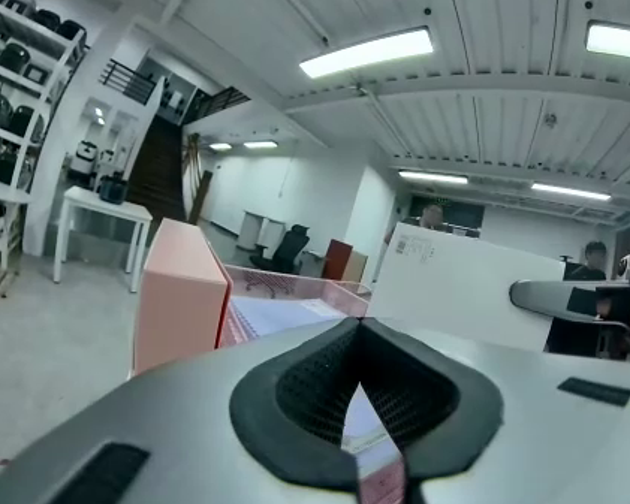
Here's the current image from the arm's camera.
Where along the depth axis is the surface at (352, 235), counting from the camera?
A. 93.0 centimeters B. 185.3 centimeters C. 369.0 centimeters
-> C
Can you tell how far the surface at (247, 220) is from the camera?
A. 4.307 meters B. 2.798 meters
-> A
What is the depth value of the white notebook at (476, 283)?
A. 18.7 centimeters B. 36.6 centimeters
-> A
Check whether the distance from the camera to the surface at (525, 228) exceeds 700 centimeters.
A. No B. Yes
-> A
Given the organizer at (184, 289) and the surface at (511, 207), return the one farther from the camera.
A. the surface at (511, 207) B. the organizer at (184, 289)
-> A
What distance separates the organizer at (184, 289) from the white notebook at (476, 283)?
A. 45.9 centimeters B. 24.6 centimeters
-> B
